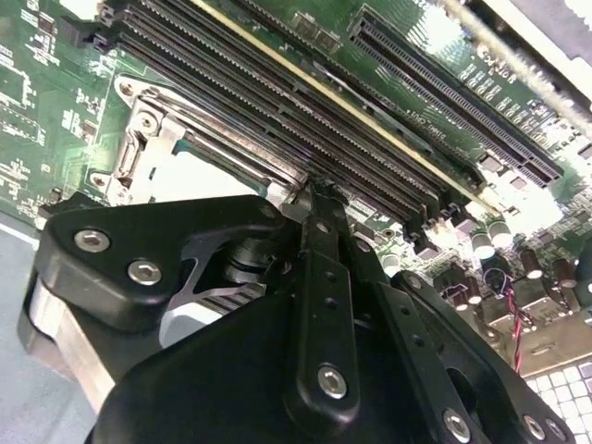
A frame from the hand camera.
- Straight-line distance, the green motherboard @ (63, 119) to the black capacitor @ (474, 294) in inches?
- approximately 8 inches
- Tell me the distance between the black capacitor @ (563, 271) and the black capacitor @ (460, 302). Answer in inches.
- approximately 2 inches
